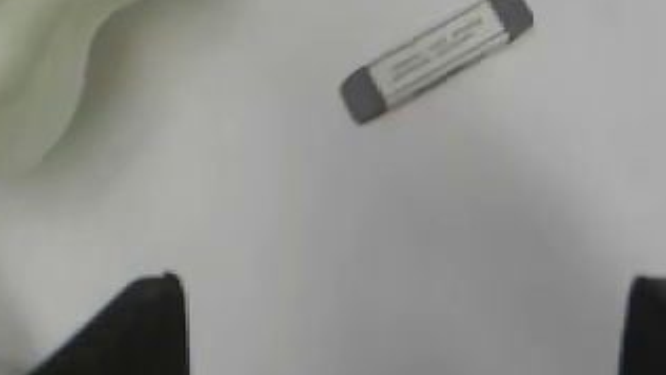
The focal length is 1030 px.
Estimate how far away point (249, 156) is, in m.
0.331
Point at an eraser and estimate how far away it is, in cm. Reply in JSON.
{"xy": [494, 22], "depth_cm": 33.3}
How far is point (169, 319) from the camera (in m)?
0.109
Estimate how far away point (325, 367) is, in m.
0.313
